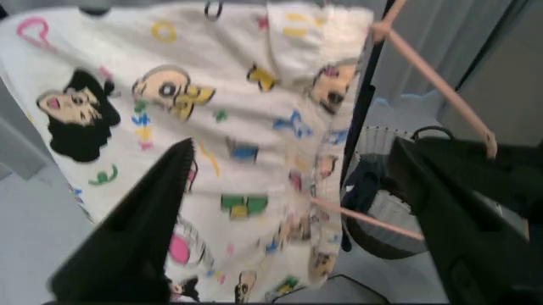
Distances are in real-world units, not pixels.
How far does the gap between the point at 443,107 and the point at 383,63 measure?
1.612ft

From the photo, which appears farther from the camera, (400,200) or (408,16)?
(408,16)

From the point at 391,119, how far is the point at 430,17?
0.575 metres

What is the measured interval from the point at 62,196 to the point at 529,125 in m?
2.244

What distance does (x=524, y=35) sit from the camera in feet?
3.881

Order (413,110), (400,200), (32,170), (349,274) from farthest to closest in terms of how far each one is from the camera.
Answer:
(413,110)
(32,170)
(349,274)
(400,200)

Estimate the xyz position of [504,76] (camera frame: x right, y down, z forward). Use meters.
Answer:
(1.099, -0.368, 1.283)

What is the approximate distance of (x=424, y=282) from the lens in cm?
113.1

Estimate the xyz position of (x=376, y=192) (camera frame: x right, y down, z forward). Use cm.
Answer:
(33.7, 12.1, 87.5)

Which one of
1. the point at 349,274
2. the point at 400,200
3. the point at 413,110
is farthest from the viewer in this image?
the point at 413,110

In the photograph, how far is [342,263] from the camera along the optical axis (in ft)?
3.860

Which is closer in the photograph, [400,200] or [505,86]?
[400,200]

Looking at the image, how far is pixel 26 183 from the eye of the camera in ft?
4.709

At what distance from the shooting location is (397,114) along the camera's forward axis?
1.704 meters

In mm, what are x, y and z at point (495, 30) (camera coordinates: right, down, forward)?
(1140, -634, 1386)

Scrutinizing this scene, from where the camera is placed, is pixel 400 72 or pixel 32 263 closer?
pixel 32 263

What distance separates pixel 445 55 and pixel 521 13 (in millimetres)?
401

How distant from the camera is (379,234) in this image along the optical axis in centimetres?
102.4

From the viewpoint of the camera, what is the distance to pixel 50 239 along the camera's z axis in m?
1.260

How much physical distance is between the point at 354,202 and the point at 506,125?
3.207 feet

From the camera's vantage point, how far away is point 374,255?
3.921ft

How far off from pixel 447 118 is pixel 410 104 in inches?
9.07

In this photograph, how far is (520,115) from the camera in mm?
1242
